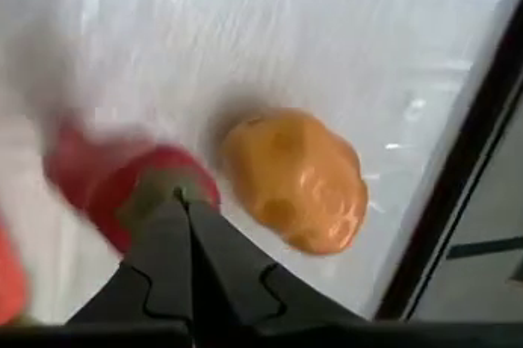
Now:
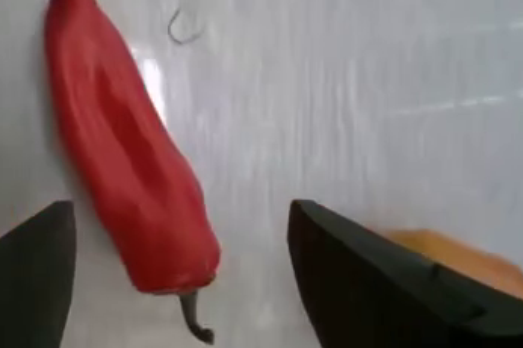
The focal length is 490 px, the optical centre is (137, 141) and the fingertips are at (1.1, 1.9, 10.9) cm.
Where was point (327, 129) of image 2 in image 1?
[264, 6]
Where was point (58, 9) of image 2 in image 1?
out of view
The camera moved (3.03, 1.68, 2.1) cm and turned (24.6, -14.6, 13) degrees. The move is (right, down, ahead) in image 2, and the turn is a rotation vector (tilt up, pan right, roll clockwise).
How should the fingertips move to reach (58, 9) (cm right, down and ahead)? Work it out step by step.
In image 1: out of view, so can't triangulate
Depth by eye ≈ 20.3 cm
Right of the camera = (x - centre x) * depth / focal length = (58 - 137) * 20.3 / 490 = -3.3 cm
Down from the camera = (y - centre y) * depth / focal length = (9 - 141) * 20.3 / 490 = -5.5 cm
From the fingertips = (right, down, depth) - fingertips = (-3.3, -5.5, 20.3) - (1.1, 1.9, 10.9) = (-4.4, -7.4, 9.4) cm
Between the fingers? no
